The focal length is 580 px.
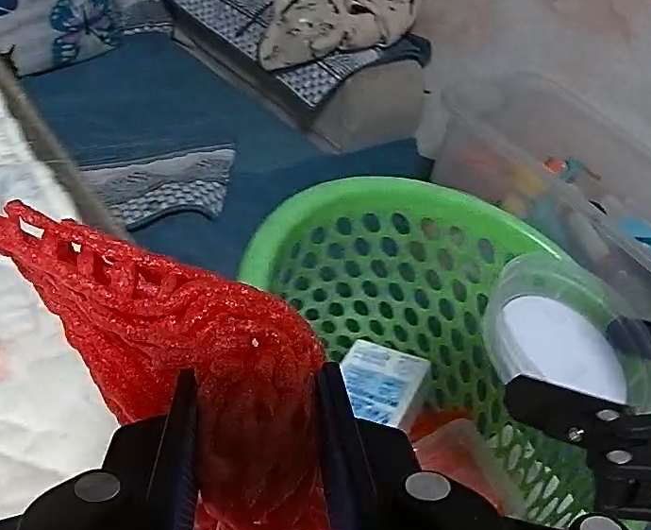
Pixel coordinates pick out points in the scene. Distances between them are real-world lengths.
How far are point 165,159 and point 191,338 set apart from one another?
2.597 ft

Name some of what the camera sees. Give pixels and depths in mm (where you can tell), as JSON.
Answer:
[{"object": "container", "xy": [558, 346], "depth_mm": 246}, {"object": "red foam fruit net", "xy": [161, 308]}, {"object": "small blue-white carton", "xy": [383, 374], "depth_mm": 425}, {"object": "green mesh basket", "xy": [369, 204]}]

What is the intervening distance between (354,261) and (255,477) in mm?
297

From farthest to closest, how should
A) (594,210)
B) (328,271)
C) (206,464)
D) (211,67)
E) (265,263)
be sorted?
1. (211,67)
2. (594,210)
3. (328,271)
4. (265,263)
5. (206,464)

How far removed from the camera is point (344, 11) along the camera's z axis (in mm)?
888

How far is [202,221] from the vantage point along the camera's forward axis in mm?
770

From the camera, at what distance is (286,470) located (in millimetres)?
110

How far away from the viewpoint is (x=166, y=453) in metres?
0.083

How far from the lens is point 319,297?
404 millimetres

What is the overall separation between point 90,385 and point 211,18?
101.6 centimetres

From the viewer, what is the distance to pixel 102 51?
108.2 centimetres

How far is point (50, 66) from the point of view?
985mm

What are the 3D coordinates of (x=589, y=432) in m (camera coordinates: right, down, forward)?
(0.087, 0.055, 0.172)

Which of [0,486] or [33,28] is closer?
[0,486]

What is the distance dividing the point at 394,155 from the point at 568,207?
48.3 centimetres

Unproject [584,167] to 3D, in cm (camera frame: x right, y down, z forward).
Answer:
(41.9, -14.9, 86.1)

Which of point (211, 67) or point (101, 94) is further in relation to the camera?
point (211, 67)

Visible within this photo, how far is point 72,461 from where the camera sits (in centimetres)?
19.4
